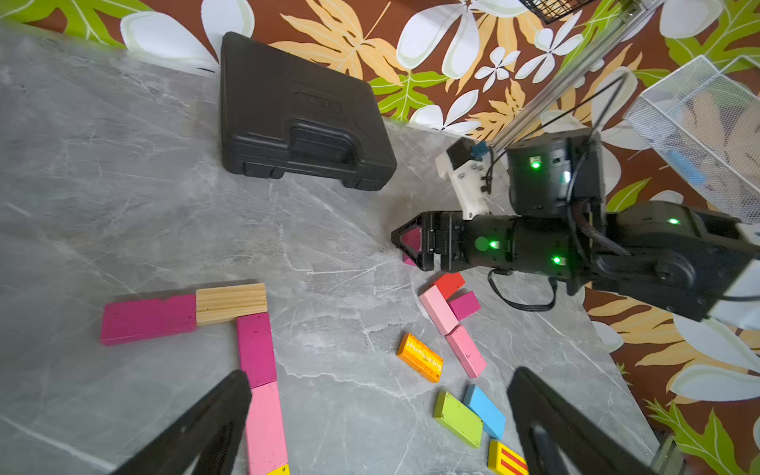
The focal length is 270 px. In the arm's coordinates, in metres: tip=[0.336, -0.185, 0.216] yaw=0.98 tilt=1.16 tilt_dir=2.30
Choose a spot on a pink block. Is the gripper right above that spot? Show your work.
Pink block: at (265, 428)
Spot straight below the gripper: (270, 417)
Offset right in the image: about -0.002 m
Offset up in the image: about -0.007 m
Image right, in the arm's axes = (cos(yaw), sin(yaw)) = (cos(0.98), sin(0.98)) = (0.557, 0.830)
Image up, in the arm's axes = (-sin(yaw), cos(yaw)) = (-0.830, 0.557)
Move = offset right * image right + offset up * image up = -0.002 * (0.557, 0.830) + (-0.007) * (-0.830, 0.557) = (0.005, -0.006) m
New position = tip + move = (0.336, -0.185) + (0.005, -0.006) = (0.341, -0.191) m
Length of the move = sqrt(0.005^2 + (-0.006)^2) = 0.008 m
Lined up (within 0.02 m)? 0.008 < 0.02, so yes
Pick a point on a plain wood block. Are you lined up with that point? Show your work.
Plain wood block: at (230, 304)
Spot straight below the gripper: (270, 417)
Offset right in the image: about -0.056 m
Offset up in the image: about 0.083 m
Image right, in the arm's axes = (cos(yaw), sin(yaw)) = (cos(0.98), sin(0.98)) = (0.557, 0.830)
Image up, in the arm's axes = (-sin(yaw), cos(yaw)) = (-0.830, 0.557)
Move = offset right * image right + offset up * image up = -0.056 * (0.557, 0.830) + 0.083 * (-0.830, 0.557) = (-0.100, 0.000) m
New position = tip + move = (0.336, -0.185) + (-0.100, 0.000) = (0.236, -0.185) m
Length of the move = sqrt((-0.100)^2 + 0.000^2) = 0.100 m
Lined up (within 0.02 m)? 0.100 >= 0.02, so no
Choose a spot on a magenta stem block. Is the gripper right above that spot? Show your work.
Magenta stem block: at (255, 350)
Spot straight below the gripper: (270, 417)
Offset right in the image: about -0.025 m
Offset up in the image: about 0.048 m
Image right, in the arm's axes = (cos(yaw), sin(yaw)) = (cos(0.98), sin(0.98)) = (0.557, 0.830)
Image up, in the arm's axes = (-sin(yaw), cos(yaw)) = (-0.830, 0.557)
Move = offset right * image right + offset up * image up = -0.025 * (0.557, 0.830) + 0.048 * (-0.830, 0.557) = (-0.054, 0.006) m
New position = tip + move = (0.336, -0.185) + (-0.054, 0.006) = (0.282, -0.179) m
Length of the move = sqrt((-0.054)^2 + 0.006^2) = 0.054 m
Lined up (within 0.02 m)? 0.054 >= 0.02, so no
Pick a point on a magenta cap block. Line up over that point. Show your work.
Magenta cap block: at (147, 319)
Spot straight below the gripper: (270, 417)
Offset right in the image: about -0.112 m
Offset up in the image: about 0.061 m
Image right, in the arm's axes = (cos(yaw), sin(yaw)) = (cos(0.98), sin(0.98)) = (0.557, 0.830)
Image up, in the arm's axes = (-sin(yaw), cos(yaw)) = (-0.830, 0.557)
Move = offset right * image right + offset up * image up = -0.112 * (0.557, 0.830) + 0.061 * (-0.830, 0.557) = (-0.113, -0.059) m
New position = tip + move = (0.336, -0.185) + (-0.113, -0.059) = (0.223, -0.244) m
Length of the move = sqrt((-0.113)^2 + (-0.059)^2) = 0.127 m
Lined up already (within 0.02 m)? 0.127 >= 0.02, so no
